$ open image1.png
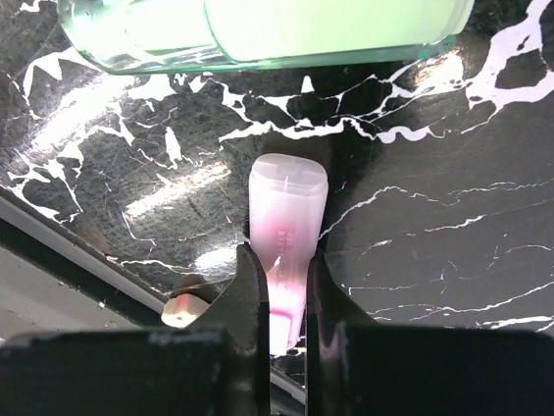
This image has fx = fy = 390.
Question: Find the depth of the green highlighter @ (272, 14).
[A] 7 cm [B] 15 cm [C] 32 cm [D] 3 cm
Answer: A

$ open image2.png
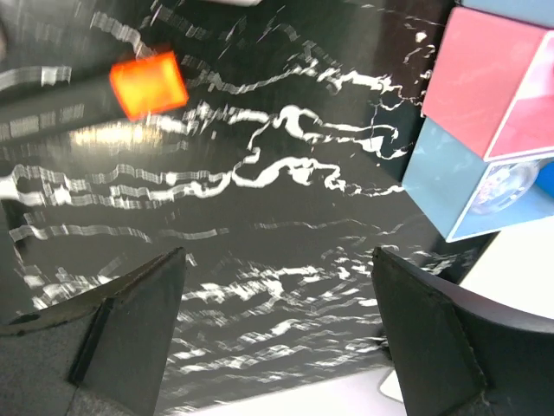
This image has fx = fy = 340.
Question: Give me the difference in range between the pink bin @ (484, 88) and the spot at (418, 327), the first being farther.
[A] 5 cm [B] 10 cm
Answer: B

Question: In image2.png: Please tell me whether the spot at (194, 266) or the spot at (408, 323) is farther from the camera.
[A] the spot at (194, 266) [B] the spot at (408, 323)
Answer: A

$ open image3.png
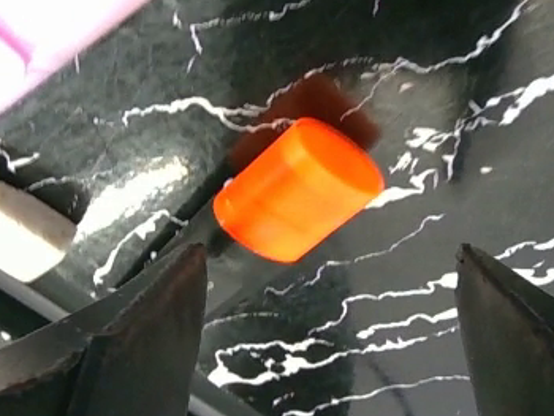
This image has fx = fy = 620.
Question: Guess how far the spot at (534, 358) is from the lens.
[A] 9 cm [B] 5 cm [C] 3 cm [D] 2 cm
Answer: A

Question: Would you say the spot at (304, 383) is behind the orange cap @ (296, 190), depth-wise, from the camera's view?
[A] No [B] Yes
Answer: B

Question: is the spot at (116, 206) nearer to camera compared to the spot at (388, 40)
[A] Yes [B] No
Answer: B

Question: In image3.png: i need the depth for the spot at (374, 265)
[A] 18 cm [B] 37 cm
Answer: A

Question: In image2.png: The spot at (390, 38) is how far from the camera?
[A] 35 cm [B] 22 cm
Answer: B

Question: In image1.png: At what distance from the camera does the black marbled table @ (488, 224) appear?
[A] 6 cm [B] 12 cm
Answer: B

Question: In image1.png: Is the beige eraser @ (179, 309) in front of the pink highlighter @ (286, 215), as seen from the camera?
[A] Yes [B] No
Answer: B

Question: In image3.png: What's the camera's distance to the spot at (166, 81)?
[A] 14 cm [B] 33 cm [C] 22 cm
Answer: A

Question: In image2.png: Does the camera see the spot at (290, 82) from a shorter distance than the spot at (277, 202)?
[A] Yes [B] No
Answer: A

